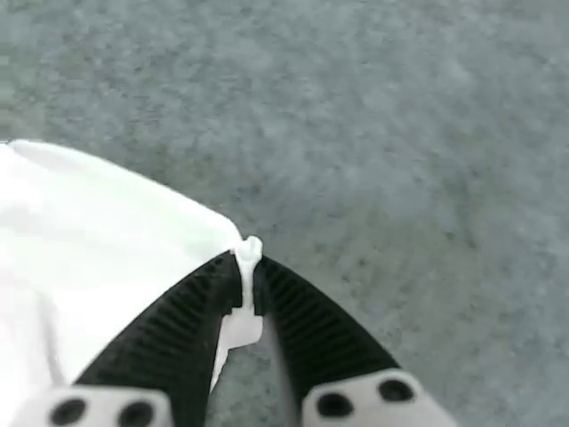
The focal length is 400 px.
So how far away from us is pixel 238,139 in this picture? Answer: 18.4 cm
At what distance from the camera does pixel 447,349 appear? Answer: 22.2 cm
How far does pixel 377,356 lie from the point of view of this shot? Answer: 8.8 cm
